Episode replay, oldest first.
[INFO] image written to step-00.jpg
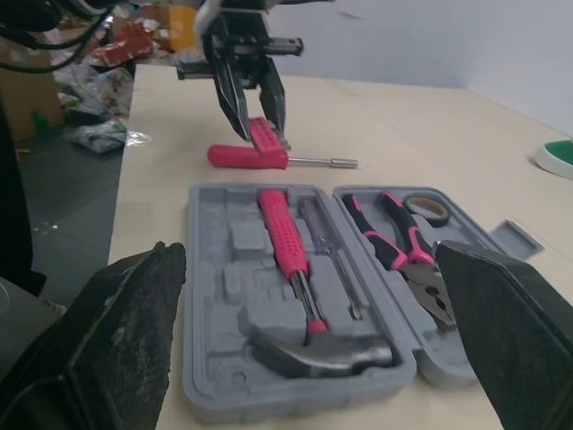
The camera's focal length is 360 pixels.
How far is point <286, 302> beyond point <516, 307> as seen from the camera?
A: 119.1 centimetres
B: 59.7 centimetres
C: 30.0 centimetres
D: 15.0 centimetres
D
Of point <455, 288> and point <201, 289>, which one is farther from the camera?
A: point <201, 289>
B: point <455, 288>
A
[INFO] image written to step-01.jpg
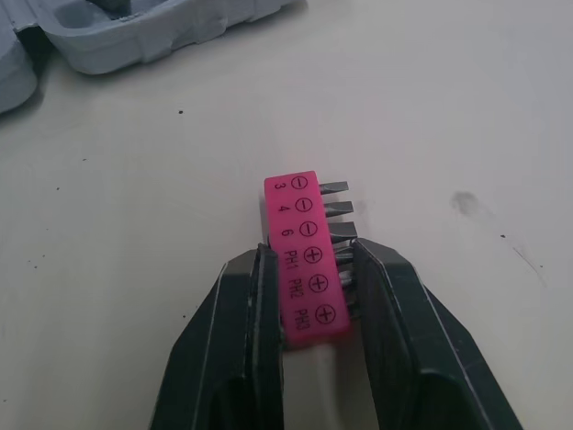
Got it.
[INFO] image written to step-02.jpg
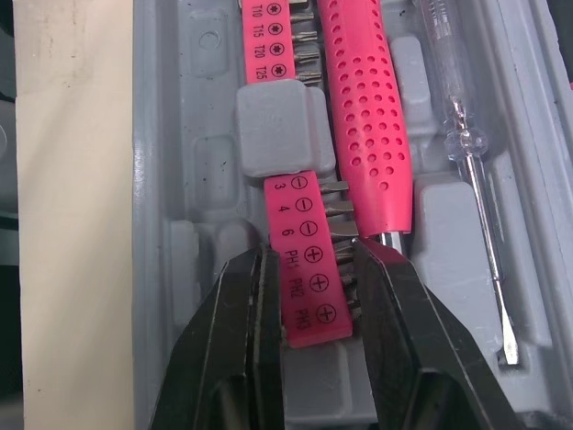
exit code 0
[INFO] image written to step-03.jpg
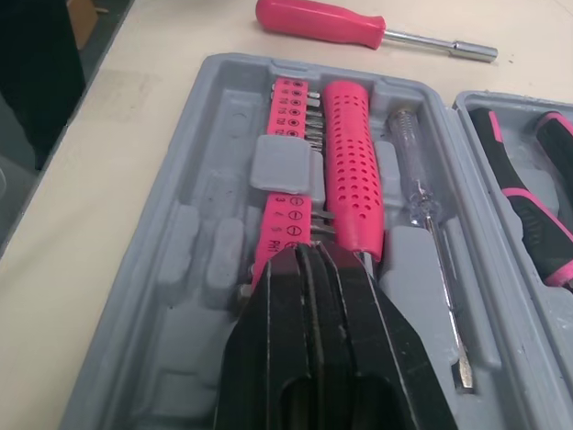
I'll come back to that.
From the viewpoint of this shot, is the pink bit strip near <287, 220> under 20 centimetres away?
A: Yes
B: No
A
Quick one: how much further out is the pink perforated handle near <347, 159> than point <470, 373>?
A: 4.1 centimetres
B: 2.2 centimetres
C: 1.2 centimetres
A
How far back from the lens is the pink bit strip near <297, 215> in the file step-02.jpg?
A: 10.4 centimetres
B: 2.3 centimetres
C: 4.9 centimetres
A
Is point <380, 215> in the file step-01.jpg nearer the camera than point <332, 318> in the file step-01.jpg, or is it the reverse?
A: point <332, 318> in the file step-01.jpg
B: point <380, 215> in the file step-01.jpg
A
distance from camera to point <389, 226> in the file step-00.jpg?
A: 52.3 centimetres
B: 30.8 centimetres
B
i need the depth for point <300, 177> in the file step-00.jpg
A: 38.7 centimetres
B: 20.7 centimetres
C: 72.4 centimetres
A
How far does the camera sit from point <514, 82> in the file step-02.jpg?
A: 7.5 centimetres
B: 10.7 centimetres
B
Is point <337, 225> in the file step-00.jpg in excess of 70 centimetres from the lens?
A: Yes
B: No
B
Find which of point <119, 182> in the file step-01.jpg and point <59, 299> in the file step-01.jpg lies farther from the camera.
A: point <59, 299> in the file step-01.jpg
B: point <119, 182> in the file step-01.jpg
B
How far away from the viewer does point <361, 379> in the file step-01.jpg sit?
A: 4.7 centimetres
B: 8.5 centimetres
B
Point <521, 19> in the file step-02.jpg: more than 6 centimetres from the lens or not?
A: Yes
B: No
A
